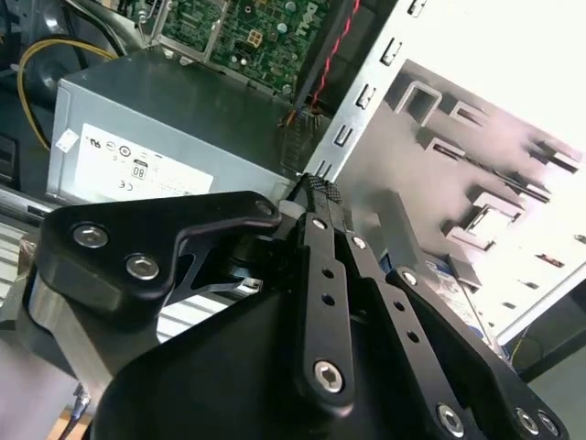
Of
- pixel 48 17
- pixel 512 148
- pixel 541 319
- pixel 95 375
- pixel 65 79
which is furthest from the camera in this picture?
pixel 541 319

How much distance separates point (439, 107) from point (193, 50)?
0.224m

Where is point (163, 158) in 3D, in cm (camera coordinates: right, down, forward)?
(-7.5, -3.4, 21.1)

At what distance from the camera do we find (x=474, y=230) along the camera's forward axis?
0.391 m

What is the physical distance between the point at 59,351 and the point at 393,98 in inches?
11.98

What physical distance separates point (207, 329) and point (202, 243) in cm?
3.0

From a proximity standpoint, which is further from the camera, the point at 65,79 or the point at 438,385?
the point at 65,79

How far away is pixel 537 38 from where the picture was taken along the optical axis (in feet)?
1.017

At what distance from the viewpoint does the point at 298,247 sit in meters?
0.110

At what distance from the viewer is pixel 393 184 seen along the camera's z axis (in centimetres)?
38.2

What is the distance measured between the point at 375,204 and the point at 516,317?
0.906ft

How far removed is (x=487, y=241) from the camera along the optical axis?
1.324 ft

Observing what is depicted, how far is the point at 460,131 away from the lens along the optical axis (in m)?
0.346

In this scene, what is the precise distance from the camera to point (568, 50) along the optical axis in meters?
0.314

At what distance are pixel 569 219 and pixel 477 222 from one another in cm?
11.6

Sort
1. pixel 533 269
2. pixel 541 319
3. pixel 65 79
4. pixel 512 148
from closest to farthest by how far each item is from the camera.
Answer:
1. pixel 65 79
2. pixel 512 148
3. pixel 533 269
4. pixel 541 319

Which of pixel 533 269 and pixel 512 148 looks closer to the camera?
pixel 512 148

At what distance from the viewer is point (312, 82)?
0.183 metres

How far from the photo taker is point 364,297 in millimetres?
106

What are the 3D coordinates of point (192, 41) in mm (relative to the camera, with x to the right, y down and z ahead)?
(-83, -148, 304)

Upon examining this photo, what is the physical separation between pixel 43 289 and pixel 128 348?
2.3 cm

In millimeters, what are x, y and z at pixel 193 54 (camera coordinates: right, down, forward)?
(-79, -132, 292)

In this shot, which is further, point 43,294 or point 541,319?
point 541,319
